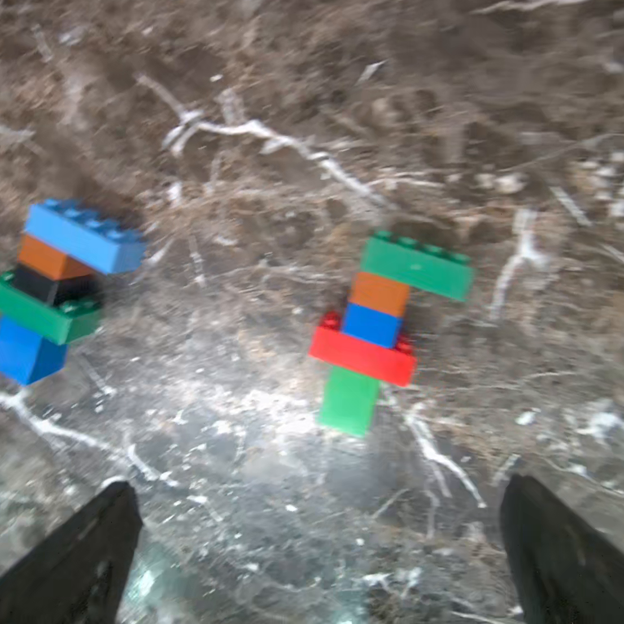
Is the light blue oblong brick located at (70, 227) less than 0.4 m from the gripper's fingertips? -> Yep.
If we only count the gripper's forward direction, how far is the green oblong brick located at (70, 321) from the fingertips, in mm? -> Approximately 156 mm.
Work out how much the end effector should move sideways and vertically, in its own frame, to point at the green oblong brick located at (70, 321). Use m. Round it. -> 0.17 m left, 0.05 m down.
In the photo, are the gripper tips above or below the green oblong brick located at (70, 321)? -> Below.
